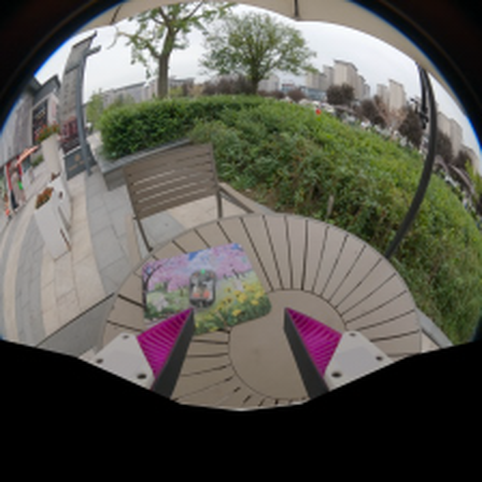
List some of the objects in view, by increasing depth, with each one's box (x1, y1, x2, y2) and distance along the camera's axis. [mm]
floral mouse pad: [142, 243, 271, 334], 409 mm
brown slatted chair: [123, 144, 256, 252], 863 mm
green hedge: [99, 97, 273, 159], 2223 mm

